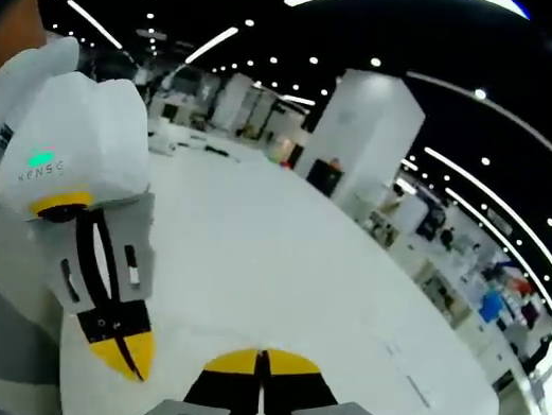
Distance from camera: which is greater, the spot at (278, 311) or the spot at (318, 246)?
spot at (318, 246)
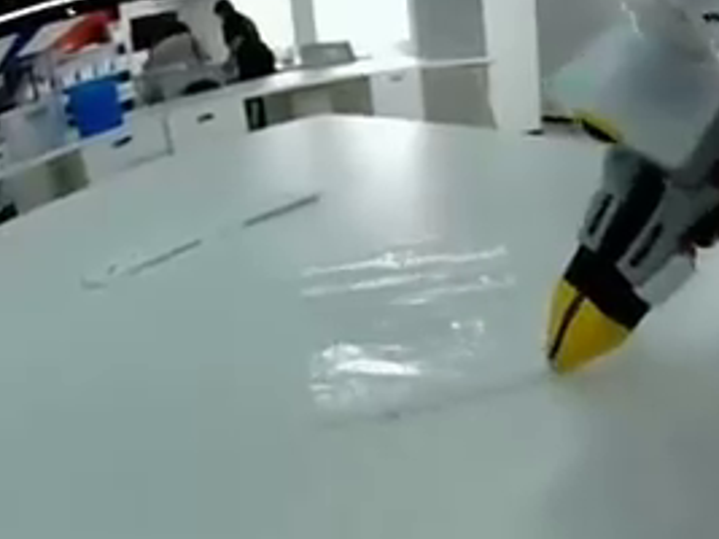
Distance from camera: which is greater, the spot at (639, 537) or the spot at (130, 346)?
spot at (130, 346)
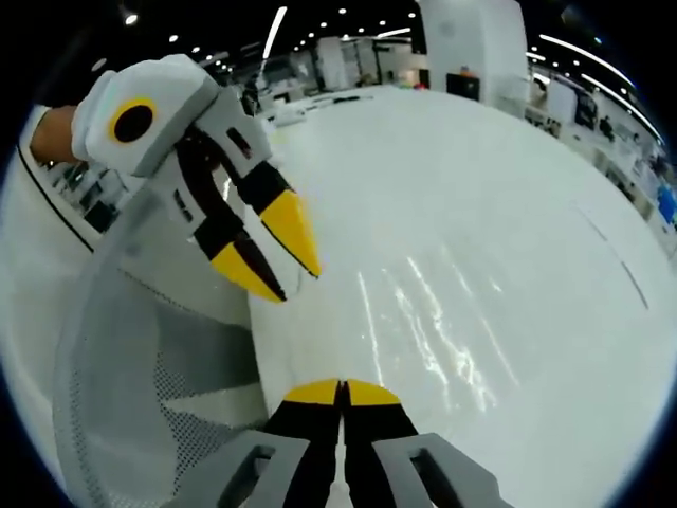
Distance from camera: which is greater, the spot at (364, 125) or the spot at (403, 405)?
spot at (364, 125)
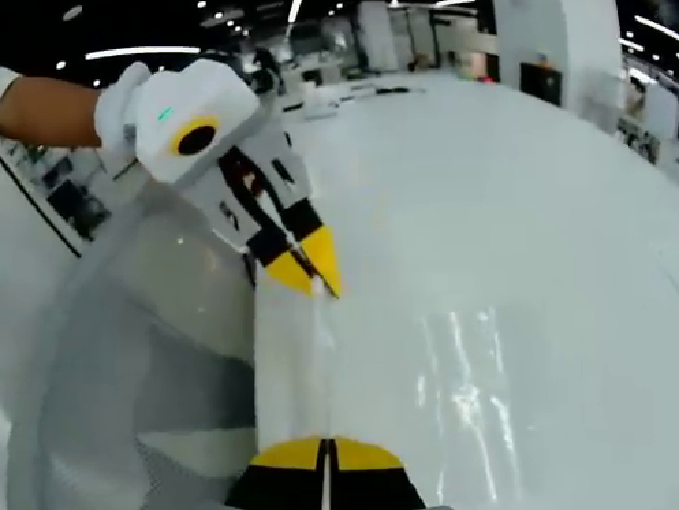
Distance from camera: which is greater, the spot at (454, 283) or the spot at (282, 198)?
spot at (454, 283)
